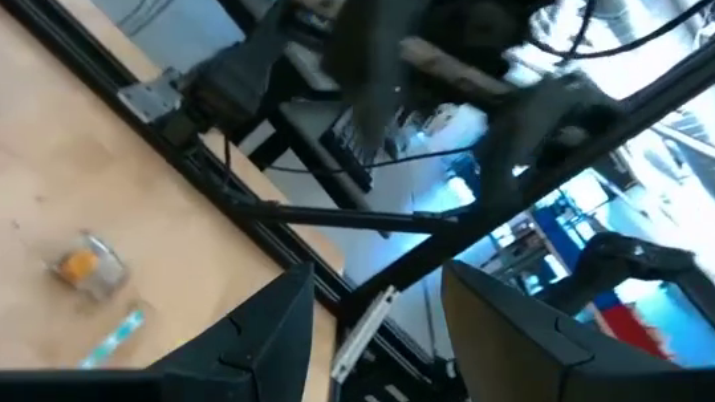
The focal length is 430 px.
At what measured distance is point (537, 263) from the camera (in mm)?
4467

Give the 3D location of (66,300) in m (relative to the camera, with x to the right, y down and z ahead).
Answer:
(-0.239, 0.082, 0.338)

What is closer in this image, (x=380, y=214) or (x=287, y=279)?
(x=287, y=279)

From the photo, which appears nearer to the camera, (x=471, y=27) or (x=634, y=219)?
(x=471, y=27)

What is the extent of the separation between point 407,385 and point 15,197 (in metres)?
0.602

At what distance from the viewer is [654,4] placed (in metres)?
3.390

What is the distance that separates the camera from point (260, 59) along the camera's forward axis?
1.746 feet

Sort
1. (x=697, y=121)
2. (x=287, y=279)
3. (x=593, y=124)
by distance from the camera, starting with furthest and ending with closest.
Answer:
(x=697, y=121)
(x=593, y=124)
(x=287, y=279)

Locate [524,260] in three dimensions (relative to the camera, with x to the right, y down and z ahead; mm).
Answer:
(1702, 611, 4477)

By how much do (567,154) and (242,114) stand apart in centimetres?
41.2

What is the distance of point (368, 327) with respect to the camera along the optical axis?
607mm

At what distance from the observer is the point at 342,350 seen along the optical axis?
23.24 inches

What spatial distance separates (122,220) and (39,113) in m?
0.144

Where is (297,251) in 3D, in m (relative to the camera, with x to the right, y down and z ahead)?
(-0.092, 0.077, 0.656)

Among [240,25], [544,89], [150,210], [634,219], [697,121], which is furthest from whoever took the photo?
[634,219]

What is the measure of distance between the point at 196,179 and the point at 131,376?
1.875 feet

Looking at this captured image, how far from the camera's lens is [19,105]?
0.416 meters

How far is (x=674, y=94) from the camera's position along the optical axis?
0.498 metres

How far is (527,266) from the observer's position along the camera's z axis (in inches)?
177.59

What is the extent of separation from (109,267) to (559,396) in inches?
14.48

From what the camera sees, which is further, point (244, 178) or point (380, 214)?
point (244, 178)

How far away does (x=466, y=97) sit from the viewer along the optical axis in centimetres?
23.6

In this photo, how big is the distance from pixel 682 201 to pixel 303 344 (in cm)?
486.5
